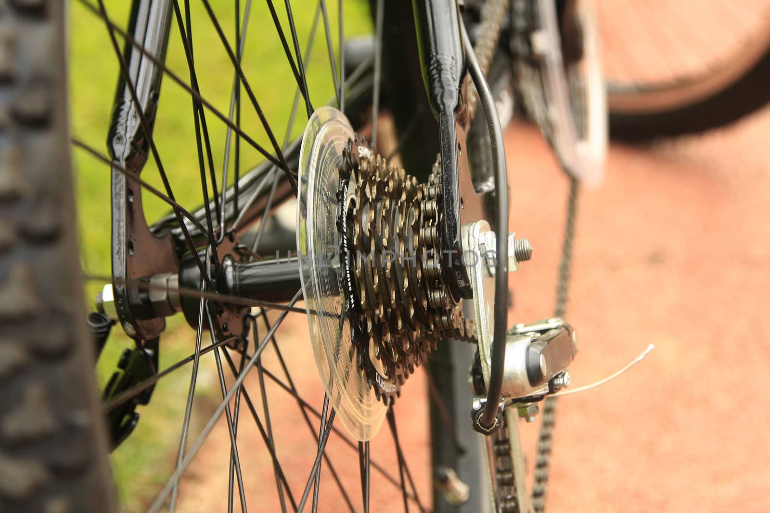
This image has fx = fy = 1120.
Check the length of the clear plastic spoke protector @ <331, 274>. Tell me briefly.
Roughly 13.0 centimetres.
Which one's further back, the bicycle spoke @ <335, 430> or the clear plastic spoke protector @ <331, 274>? Tell me briefly.
That would be the bicycle spoke.
How wide does the bicycle spoke @ <335, 430> measure? Tell me briefly.
Approximately 0.2 centimetres.
How far is it from the bicycle spoke @ <335, 430> over to the clear plastic spoke protector @ <331, 274>? Tell me briefly.
They're about 15.4 centimetres apart.
